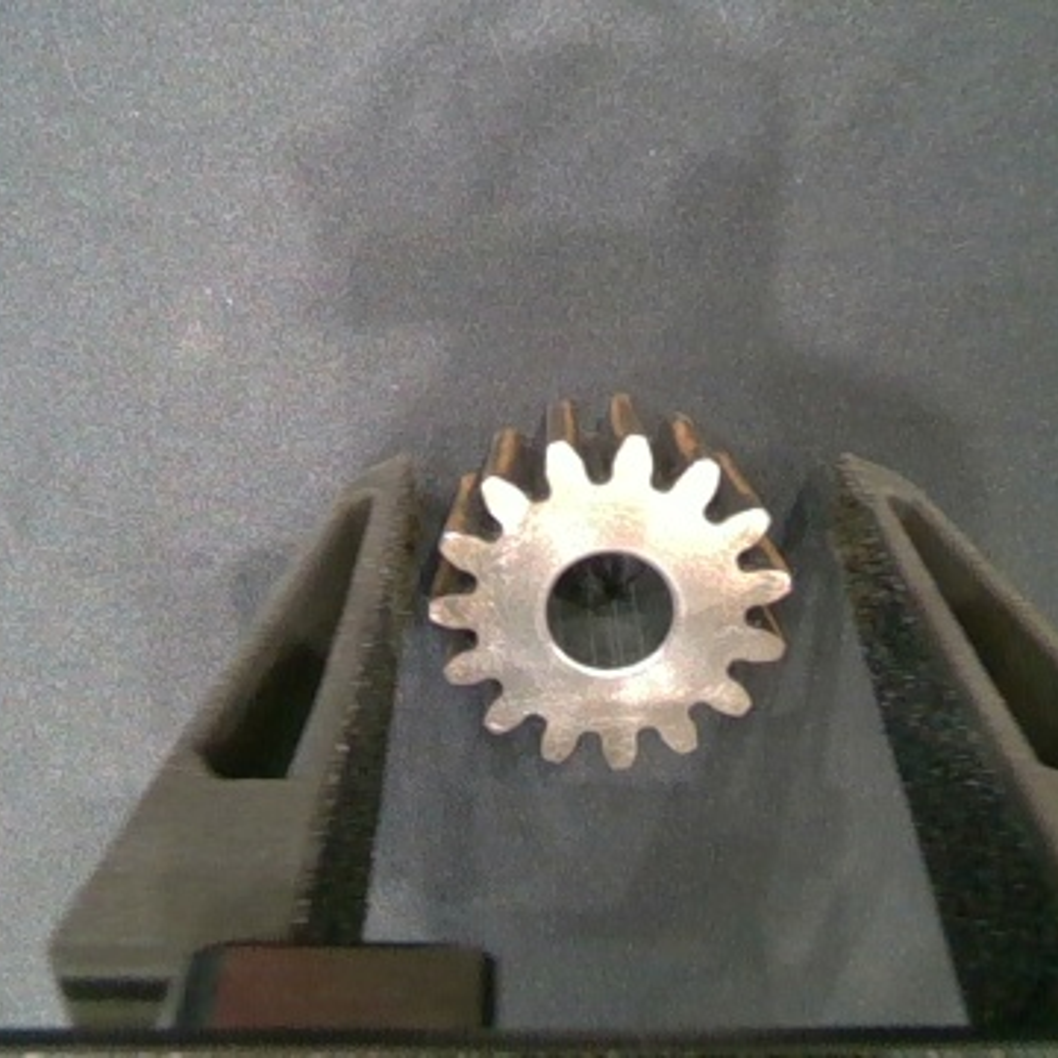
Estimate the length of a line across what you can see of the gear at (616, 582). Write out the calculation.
Real size ≈ 3.7 cm
Edges: (445, 559), (768, 603)
Size in pixels = sqrt((768 - 445)^2 + (603 - 559)^2) = 326 px
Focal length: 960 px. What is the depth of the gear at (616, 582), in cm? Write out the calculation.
Distance = focal length * real size / size in pixels = 960 * 3.7 / 326 = 10.9 cm
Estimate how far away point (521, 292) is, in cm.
12.5
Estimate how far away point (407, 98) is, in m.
0.118
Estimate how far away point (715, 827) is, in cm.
15.0
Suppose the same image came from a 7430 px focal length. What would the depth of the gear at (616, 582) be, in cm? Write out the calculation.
Distance = focal length * real size / size in pixels = 7430 * 3.7 / 326 = 84.3 cm
